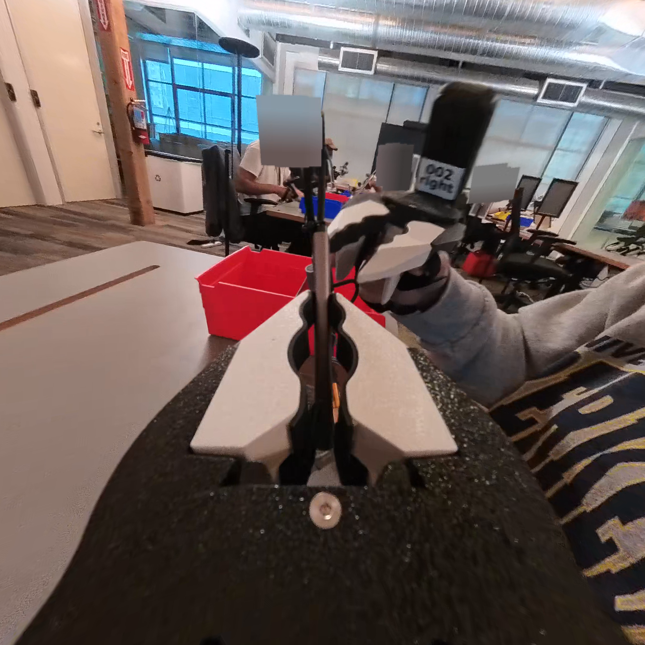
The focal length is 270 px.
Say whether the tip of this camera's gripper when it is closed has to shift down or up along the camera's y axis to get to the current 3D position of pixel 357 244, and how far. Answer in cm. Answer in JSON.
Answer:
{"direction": "up", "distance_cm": 5.0}

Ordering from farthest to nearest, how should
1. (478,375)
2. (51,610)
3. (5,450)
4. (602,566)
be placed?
(478,375) → (5,450) → (602,566) → (51,610)

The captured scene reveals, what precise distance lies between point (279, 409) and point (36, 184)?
498.5 cm

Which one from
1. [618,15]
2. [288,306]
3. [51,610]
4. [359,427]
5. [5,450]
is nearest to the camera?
[51,610]

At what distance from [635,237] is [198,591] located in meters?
3.934

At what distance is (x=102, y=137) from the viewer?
3.943 metres

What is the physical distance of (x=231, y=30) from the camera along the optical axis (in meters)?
4.120

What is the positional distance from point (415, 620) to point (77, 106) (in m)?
5.522

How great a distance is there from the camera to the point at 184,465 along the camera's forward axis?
0.060 meters

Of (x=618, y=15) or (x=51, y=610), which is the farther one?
(x=618, y=15)

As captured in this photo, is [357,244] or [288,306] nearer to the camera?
[288,306]

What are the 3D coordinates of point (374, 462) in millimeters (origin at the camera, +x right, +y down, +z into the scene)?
(13, 37, 71)

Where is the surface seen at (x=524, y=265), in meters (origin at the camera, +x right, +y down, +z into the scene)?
(1.902, -0.539, 2.548)

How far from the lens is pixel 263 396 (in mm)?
77

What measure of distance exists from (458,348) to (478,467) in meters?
0.313

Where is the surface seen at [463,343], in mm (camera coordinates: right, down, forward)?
(176, 26, 338)

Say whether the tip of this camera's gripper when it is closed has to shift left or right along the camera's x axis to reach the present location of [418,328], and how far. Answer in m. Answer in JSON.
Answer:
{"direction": "right", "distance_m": 0.119}

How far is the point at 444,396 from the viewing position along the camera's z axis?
7.7 cm

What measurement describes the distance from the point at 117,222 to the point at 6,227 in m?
0.924

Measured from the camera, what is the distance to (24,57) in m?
2.904

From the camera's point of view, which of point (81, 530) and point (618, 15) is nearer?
point (81, 530)

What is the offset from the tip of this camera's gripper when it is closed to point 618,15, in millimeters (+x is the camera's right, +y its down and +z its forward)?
(3293, -3401, 2857)

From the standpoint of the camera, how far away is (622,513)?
0.191m

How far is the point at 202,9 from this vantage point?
350.4 centimetres

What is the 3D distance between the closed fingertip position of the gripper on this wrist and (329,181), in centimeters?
378.5

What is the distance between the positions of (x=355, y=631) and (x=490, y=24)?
5.548m

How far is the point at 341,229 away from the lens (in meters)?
0.182
